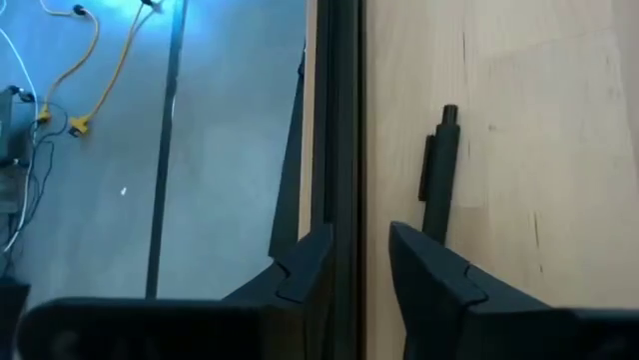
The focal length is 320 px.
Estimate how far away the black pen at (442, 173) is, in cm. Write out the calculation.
True size ≈ 1.4 cm
Opposite edges: (422, 170), (455, 175)
Size in pixels = sqrt((455 - 422)^2 + (175 - 170)^2) = 33 px
Depth = focal length * true size / size in pixels = 320 * 1.4 / 33 = 13.6 cm
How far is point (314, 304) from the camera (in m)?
0.070
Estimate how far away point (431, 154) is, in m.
0.141
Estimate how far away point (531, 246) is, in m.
0.122
